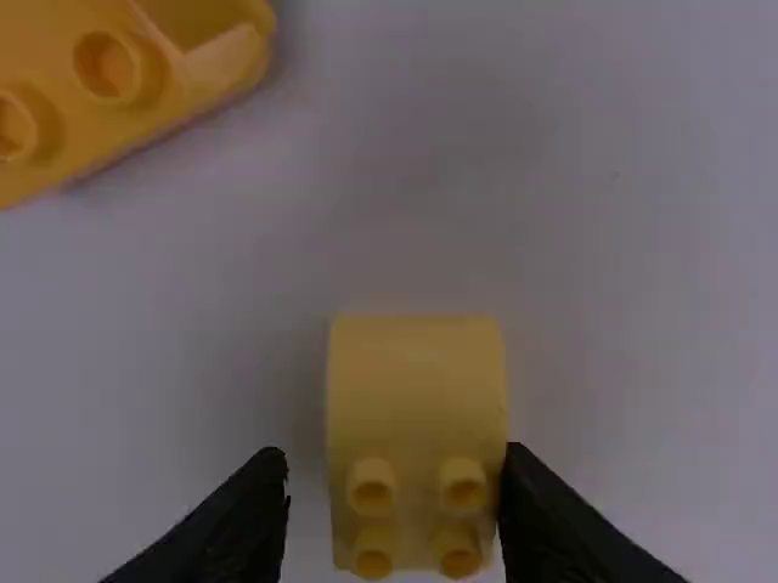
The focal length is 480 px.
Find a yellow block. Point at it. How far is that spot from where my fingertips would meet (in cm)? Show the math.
Where the fingertips would meet: pixel (394, 471), depth ≈ 9.5 cm
Yellow block: pixel (417, 407), depth ≈ 7.7 cm
Forward = object depth − fingertip depth = 7.7 − 9.5 = -1.8 cm
Right of the fingertips ≈ 0.4 cm
Down from the fingertips ≈ -1.7 cm
Distance = √(forward² + right² + down²) = √((-1.8)² + 0.4² + (-1.7)²) = 2.5 cm
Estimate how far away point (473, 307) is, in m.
0.093
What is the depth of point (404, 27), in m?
0.074
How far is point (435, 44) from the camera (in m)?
0.075
